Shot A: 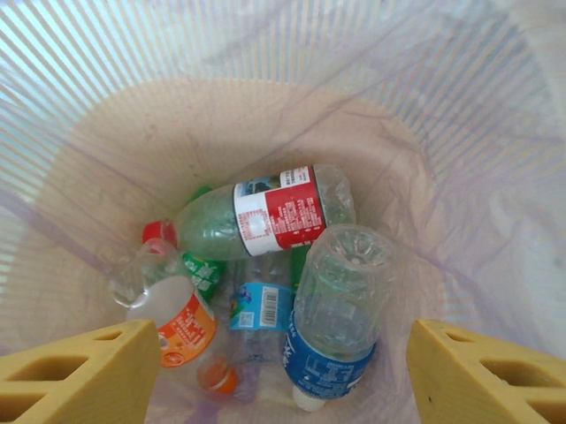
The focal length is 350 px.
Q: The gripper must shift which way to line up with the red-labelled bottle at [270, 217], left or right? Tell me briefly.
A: Left.
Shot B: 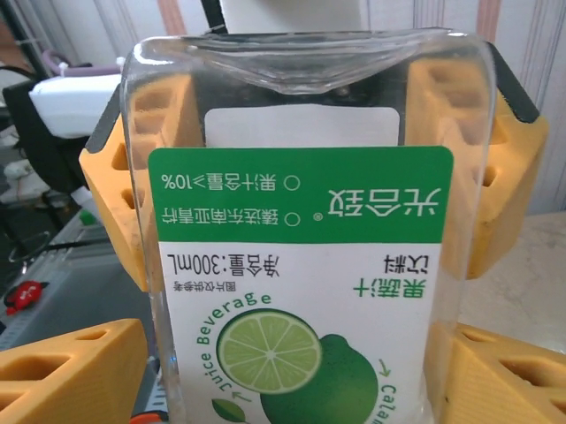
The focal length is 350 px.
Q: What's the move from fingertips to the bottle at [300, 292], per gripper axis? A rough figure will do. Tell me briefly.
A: About 0 cm right, 3 cm up and 2 cm back.
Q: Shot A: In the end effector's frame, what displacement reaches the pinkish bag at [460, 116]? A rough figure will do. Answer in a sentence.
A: The fingertips need to go 8 cm right, 4 cm up and 9 cm forward.
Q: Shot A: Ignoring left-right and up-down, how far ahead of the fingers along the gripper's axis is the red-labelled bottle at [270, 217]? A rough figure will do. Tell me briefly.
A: 16 cm from the fingertips.
